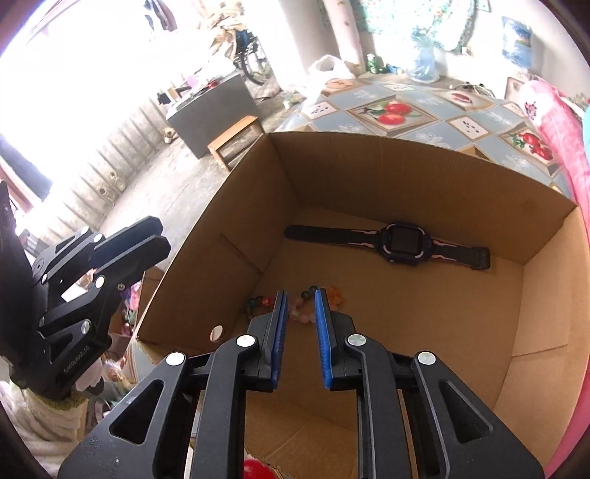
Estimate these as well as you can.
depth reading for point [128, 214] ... 1.47 meters
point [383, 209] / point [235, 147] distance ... 1.18 meters
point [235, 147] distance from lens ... 1.17 meters
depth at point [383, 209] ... 0.22 meters
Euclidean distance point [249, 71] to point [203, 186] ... 1.20 meters
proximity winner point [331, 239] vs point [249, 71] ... Point [331, 239]
